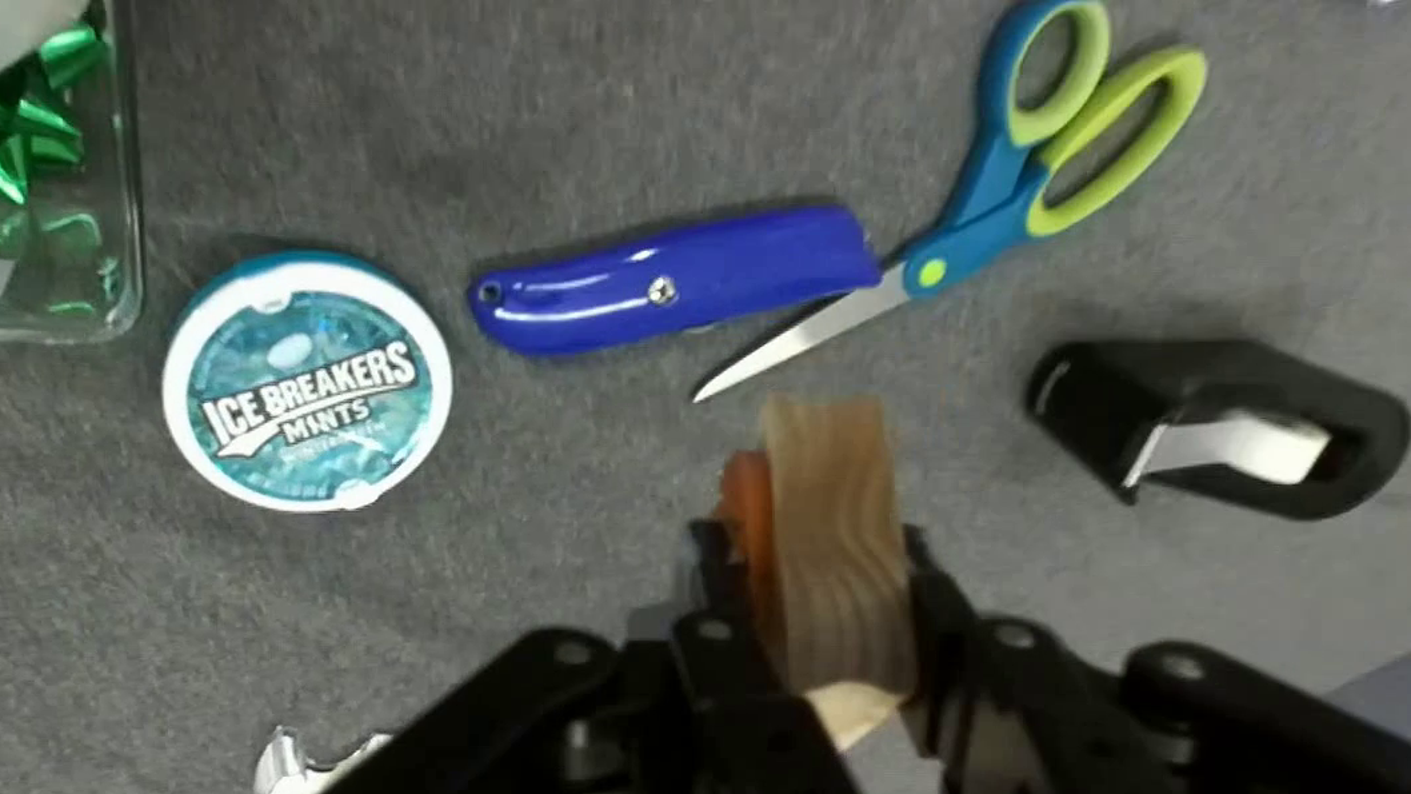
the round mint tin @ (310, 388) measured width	3.0 inches
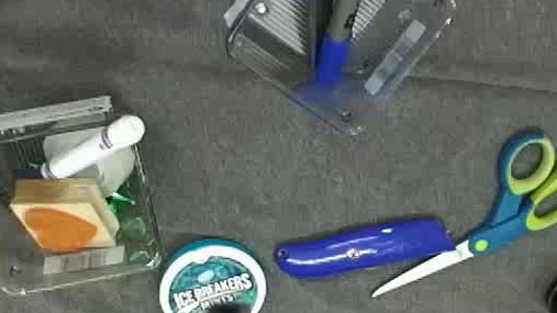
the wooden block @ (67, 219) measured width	2.2 inches
